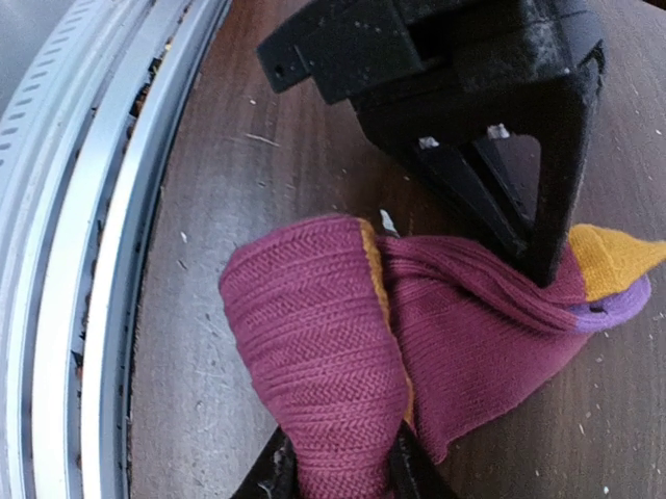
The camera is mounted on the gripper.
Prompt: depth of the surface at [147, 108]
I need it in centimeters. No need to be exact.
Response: 15 cm

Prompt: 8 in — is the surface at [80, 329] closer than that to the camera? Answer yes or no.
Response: Yes

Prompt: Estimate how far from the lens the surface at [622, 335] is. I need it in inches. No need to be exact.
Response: 5 in

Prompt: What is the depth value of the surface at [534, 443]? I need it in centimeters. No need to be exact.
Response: 11 cm

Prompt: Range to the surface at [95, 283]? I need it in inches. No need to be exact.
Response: 5 in

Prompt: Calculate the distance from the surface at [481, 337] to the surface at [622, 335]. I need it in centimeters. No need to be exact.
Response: 8 cm

